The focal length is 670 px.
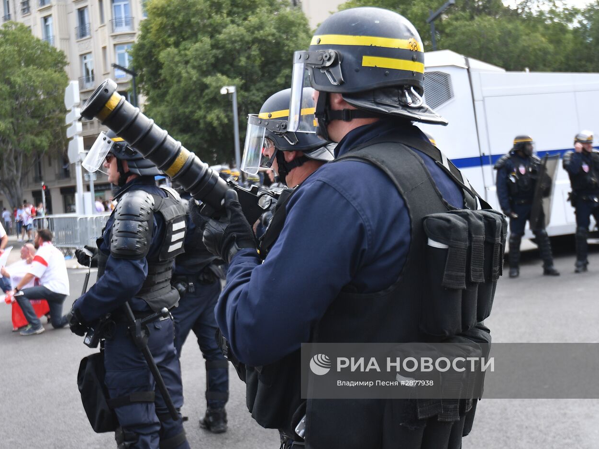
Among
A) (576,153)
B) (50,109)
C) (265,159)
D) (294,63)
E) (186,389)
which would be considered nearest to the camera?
(294,63)

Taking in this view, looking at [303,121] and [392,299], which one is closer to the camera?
[392,299]

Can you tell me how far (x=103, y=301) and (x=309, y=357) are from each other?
1.89 m

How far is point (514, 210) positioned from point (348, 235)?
8.58 meters

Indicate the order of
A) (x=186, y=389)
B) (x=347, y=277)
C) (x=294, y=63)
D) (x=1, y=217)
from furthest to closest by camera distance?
(x=1, y=217) → (x=186, y=389) → (x=294, y=63) → (x=347, y=277)

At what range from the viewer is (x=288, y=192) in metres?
2.20

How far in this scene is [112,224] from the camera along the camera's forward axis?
3527mm

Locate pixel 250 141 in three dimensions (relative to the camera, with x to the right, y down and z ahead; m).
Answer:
(-0.22, -0.37, 3.05)

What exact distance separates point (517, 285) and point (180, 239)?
21.2 ft

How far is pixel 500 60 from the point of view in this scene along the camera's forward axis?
26.6m

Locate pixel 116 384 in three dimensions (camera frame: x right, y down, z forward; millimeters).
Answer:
(-939, 820, 3455)

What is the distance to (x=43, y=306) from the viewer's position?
8781 millimetres

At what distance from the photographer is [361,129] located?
1870mm

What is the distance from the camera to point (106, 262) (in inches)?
138

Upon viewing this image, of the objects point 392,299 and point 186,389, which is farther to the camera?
point 186,389

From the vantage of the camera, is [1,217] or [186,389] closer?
[186,389]

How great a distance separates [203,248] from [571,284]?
5853 millimetres

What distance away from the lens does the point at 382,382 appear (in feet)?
5.76

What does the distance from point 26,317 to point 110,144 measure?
17.9 ft

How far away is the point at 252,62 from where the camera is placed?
27910 mm

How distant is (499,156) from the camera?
35.7ft

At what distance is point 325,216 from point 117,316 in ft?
7.36

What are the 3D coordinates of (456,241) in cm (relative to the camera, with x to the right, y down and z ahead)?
(38, 4, 166)
